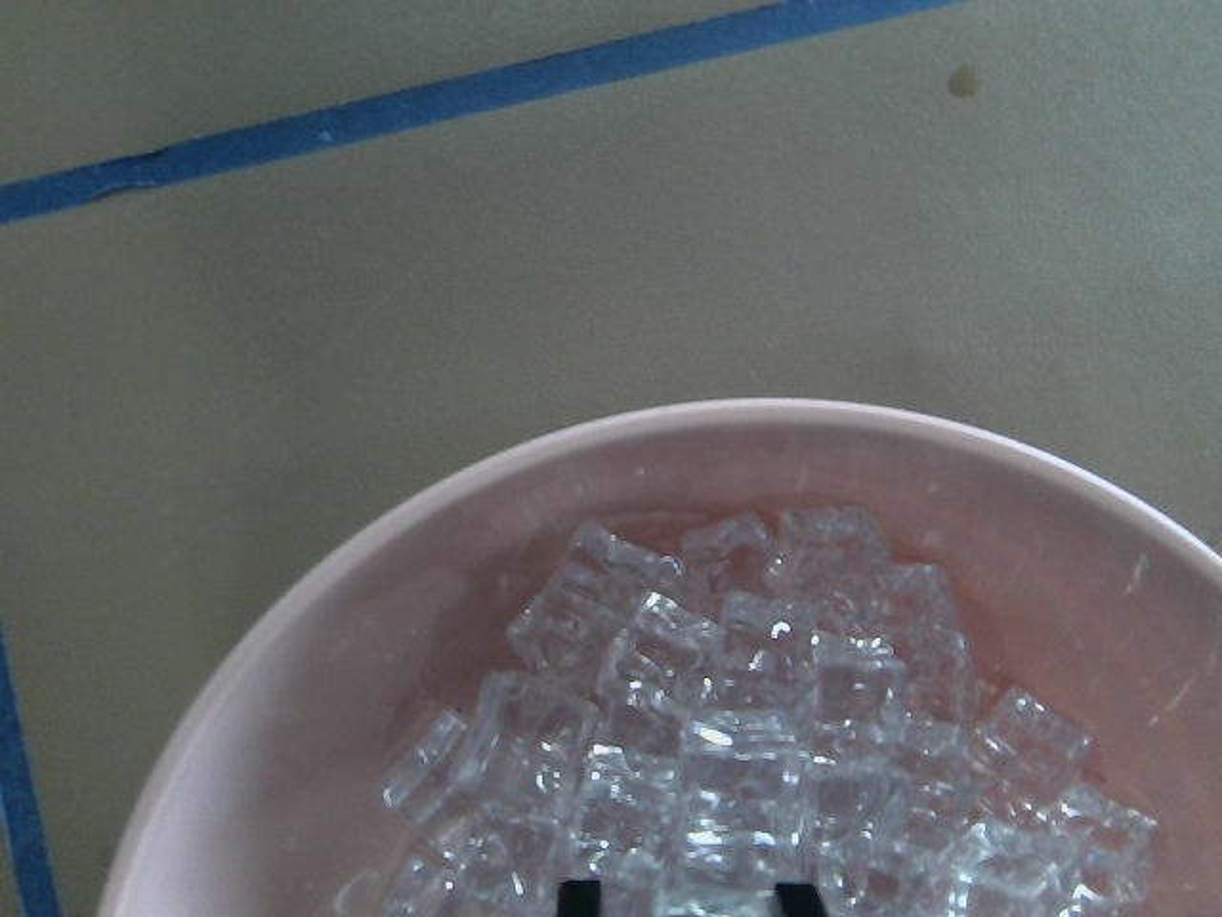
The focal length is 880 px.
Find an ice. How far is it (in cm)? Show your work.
Pixel: (1028, 749)
Edges: (988, 811), (1052, 711)
Size in the image = √((1052 − 988)² + (811 − 711)²) = 119 px
Real size ≈ 2.5 cm
Distance = focal length × real size ÷ size in the image = 880 × 2.5 ÷ 119 = 18.5 cm
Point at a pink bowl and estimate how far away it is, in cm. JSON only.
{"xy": [1089, 593], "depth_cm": 15.0}
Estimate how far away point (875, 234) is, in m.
0.23
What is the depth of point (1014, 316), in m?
0.23
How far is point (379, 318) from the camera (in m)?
0.23
